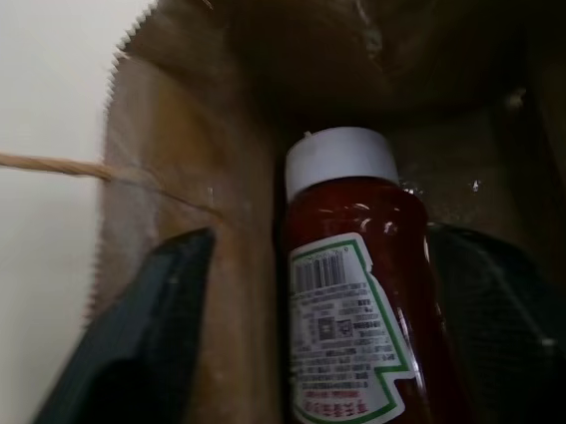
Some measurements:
the bottle at pixel 351,294 to the spot at pixel 188,389 dist: 0.062 m
the spot at pixel 341,258 to the spot at pixel 374,266 dist: 0.011 m
the spot at pixel 522,309 to the spot at pixel 373,402 dist: 0.061 m
the spot at pixel 326,368 to the spot at pixel 163,248 dist: 0.066 m
measured depth of the spot at pixel 163,248: 0.080 m
the bottle at pixel 351,294 depth from viewpoint: 0.120 m
sensor-to-spot at pixel 374,266 distance: 0.122 m
